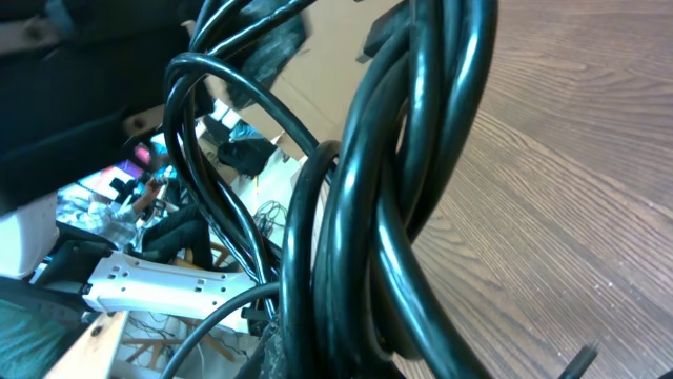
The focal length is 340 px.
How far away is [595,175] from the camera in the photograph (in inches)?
14.93

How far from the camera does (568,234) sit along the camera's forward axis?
36.6cm

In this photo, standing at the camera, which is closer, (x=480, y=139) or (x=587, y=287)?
(x=587, y=287)

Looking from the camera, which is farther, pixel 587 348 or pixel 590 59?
pixel 590 59

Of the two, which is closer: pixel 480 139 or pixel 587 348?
pixel 587 348

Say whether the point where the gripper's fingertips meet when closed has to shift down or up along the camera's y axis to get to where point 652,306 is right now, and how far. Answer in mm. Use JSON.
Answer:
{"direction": "down", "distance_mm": 66}

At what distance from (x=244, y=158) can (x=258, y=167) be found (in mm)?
179

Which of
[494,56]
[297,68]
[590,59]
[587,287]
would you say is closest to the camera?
[587,287]

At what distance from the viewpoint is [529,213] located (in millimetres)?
412

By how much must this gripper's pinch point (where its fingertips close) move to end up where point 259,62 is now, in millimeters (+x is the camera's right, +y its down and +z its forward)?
(-32, -89, 52)

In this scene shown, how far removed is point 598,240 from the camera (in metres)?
0.34

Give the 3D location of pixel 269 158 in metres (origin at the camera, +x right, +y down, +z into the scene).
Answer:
(-0.682, -0.313, 3.646)

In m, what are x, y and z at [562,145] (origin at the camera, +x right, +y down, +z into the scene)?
(0.288, -0.053, 0.428)

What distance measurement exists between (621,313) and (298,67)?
2.543 feet

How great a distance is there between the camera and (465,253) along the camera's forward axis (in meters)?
0.45

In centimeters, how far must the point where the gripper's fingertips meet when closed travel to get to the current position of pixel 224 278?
35.9

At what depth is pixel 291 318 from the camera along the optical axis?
7.7cm

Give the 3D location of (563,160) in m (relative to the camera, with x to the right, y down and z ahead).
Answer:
(0.282, -0.033, 0.416)

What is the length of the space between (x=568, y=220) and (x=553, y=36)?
1.116 feet

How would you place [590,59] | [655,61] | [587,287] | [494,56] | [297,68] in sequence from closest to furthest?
[587,287] → [655,61] → [590,59] → [494,56] → [297,68]

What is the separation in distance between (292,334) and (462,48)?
0.245ft

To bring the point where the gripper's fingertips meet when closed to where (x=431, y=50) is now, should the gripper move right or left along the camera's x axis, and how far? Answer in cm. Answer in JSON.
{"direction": "right", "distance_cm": 2.2}

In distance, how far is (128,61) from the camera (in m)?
0.15

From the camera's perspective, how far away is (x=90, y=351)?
1.35m

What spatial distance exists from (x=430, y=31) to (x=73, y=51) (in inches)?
5.58

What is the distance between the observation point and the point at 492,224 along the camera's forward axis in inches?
17.25

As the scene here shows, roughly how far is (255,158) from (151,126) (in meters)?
3.43
